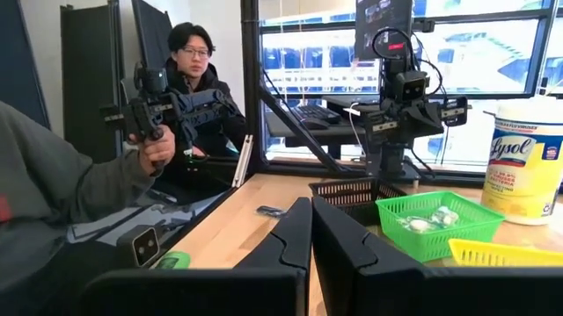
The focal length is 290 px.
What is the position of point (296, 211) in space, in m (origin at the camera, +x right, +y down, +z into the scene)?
(0.003, 0.017, 0.091)

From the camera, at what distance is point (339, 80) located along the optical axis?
3.38 metres

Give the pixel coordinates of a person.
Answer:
(190, 79)

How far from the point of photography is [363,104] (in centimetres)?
104.3

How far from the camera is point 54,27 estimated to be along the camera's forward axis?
2439mm

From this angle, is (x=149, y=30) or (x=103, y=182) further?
(x=149, y=30)

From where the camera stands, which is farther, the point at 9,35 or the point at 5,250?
the point at 9,35

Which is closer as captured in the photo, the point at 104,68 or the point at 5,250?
the point at 5,250

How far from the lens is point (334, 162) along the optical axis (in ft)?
2.44

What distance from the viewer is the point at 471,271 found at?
0.04m

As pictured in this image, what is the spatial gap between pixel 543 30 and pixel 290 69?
261.7 centimetres

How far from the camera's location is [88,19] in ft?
7.78

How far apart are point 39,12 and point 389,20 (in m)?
2.87

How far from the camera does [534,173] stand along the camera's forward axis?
18.48 inches

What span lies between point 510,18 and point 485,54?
38.6cm

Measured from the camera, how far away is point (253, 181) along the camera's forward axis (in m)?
0.73

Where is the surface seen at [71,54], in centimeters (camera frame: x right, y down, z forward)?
(-185.2, -89.3, 243.2)

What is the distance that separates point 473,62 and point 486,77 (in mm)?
211
